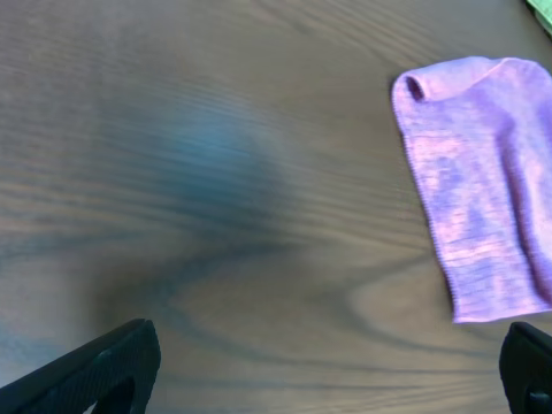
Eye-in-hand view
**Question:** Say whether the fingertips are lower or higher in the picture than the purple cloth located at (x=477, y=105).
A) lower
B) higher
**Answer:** A

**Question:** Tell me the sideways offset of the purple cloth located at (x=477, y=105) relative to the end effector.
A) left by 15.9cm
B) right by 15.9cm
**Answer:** B

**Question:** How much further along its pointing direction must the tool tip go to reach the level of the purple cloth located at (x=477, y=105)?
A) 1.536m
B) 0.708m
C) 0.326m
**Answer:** C

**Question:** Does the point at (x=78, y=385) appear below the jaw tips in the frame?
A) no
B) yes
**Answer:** B

